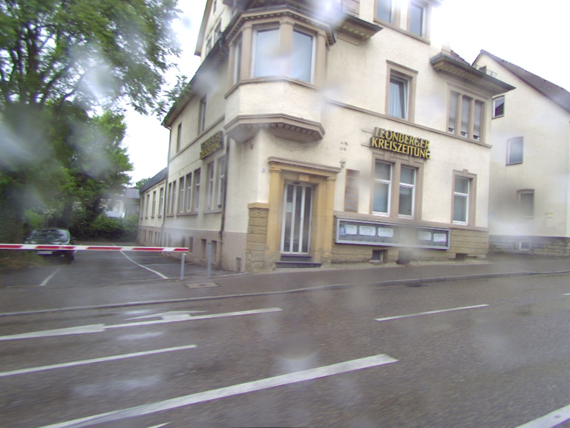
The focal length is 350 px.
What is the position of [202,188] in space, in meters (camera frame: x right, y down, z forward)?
(-3.66, -1.05, 15.30)

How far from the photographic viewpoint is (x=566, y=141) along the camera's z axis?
1926 centimetres

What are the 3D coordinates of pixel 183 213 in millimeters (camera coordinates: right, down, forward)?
(-5345, -20, 18169)

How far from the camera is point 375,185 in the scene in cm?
1318

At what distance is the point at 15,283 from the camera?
24.6ft

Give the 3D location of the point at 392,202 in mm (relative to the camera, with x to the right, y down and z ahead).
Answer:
(3922, -408, 13027)

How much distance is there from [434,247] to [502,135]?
1229 centimetres

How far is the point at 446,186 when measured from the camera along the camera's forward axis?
47.6 feet

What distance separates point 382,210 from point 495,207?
42.2 ft

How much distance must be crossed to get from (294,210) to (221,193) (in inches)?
110

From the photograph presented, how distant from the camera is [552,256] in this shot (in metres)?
18.1

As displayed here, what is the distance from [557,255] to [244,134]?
699 inches

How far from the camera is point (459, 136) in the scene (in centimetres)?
1484

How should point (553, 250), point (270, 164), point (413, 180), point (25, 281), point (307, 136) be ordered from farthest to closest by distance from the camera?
point (553, 250), point (413, 180), point (307, 136), point (270, 164), point (25, 281)

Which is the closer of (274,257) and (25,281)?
(25,281)

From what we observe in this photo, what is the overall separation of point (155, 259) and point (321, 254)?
5088mm

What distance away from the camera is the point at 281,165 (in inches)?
416

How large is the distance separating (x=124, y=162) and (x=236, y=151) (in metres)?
24.5

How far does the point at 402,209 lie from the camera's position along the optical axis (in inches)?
565

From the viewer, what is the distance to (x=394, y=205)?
514 inches

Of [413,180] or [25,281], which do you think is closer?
[25,281]

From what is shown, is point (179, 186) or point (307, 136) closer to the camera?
point (307, 136)

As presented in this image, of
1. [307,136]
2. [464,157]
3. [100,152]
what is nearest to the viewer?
[307,136]
